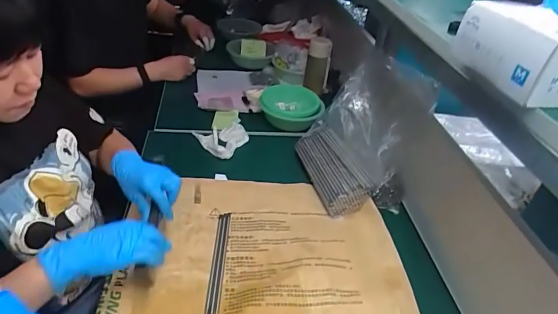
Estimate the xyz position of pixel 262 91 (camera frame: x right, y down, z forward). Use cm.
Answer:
(-4.9, -19.7, 118.5)

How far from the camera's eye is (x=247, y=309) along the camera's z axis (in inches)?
25.23

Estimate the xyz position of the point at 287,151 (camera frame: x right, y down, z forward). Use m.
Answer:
(0.021, -0.014, 1.025)

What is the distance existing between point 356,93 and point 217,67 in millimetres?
692

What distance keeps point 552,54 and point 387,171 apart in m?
0.556

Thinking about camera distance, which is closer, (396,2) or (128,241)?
(128,241)

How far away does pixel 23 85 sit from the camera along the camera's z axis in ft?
1.865

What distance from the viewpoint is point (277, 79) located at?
4.424 ft

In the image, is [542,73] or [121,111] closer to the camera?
[542,73]

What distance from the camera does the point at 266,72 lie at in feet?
4.610

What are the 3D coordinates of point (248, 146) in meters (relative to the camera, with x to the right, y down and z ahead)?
(-0.081, -0.028, 1.043)

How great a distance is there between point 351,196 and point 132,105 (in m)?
0.788

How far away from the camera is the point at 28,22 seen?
576 millimetres

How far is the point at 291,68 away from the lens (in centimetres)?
136.8

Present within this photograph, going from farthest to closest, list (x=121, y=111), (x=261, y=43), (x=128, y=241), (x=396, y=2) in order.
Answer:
(x=261, y=43), (x=121, y=111), (x=396, y=2), (x=128, y=241)

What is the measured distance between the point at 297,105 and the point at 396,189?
0.419 meters

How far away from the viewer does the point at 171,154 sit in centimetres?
102.0

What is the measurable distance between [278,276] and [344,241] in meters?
0.165

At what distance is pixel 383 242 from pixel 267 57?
86.9 centimetres

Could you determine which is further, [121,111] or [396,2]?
[121,111]

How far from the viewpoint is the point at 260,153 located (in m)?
1.022

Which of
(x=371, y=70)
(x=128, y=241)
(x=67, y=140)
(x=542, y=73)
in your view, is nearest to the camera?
(x=542, y=73)

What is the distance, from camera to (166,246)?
661 millimetres
